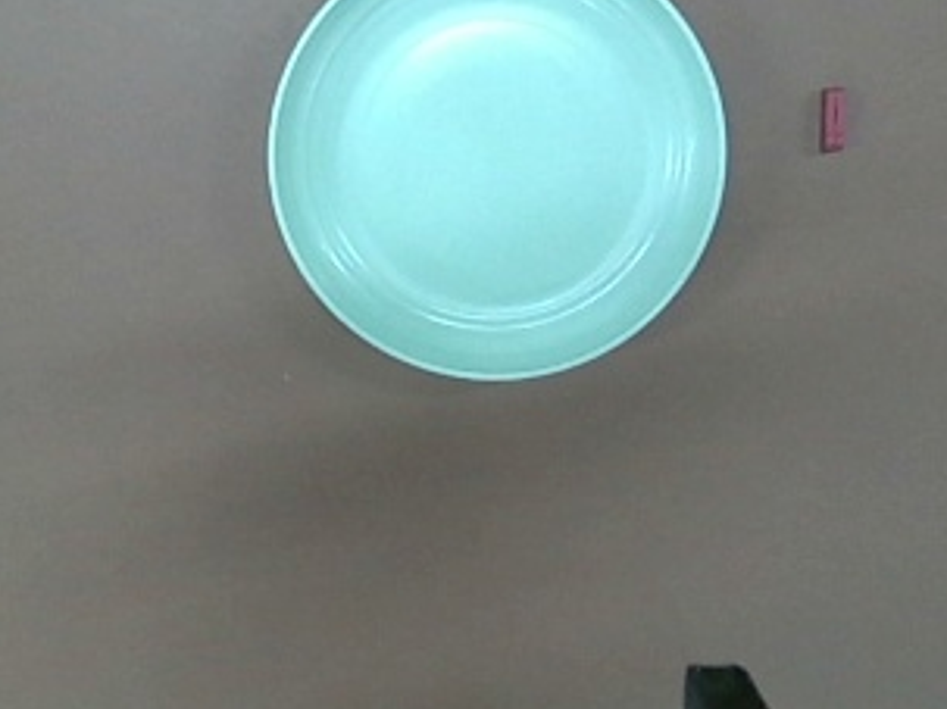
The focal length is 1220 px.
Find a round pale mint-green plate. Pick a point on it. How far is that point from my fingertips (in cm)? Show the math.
Where the fingertips would meet: at (330, 693), depth ≈ 16.4 cm
Round pale mint-green plate: at (498, 114), depth ≈ 53.9 cm
Ahead = object depth − fingertip depth = 53.9 − 16.4 = 37.5 cm
Right of the fingertips ≈ 5.1 cm
Down from the fingertips ≈ -11.6 cm
Distance = √(ahead² + right² + down²) = √(37.5² + 5.1² + (-11.6)²) = 39.6 cm
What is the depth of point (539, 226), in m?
0.55
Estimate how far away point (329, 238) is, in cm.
54.0
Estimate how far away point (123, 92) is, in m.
0.55
